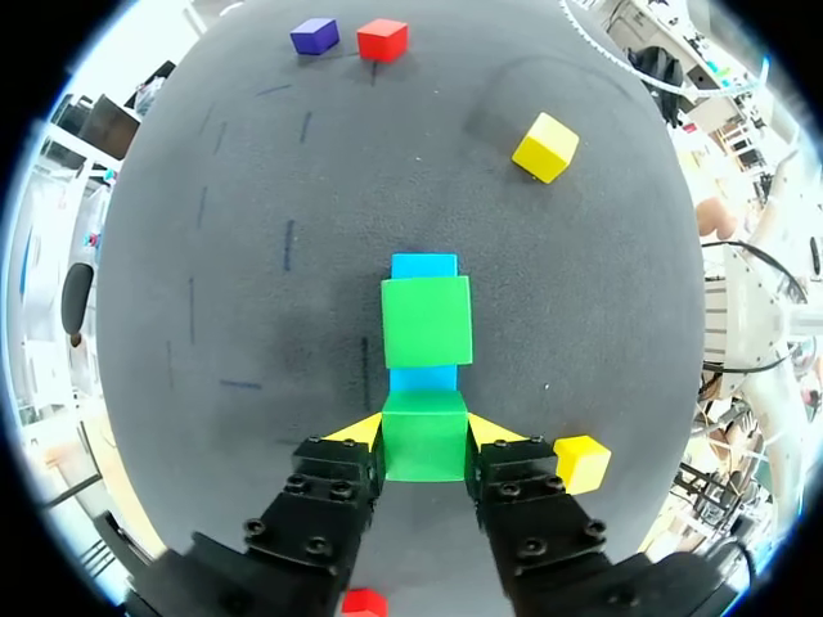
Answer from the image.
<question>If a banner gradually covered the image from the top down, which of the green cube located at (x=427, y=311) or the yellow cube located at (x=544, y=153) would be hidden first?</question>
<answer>the yellow cube</answer>
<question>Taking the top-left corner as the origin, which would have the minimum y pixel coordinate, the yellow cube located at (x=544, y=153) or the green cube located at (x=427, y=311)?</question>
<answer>the yellow cube</answer>
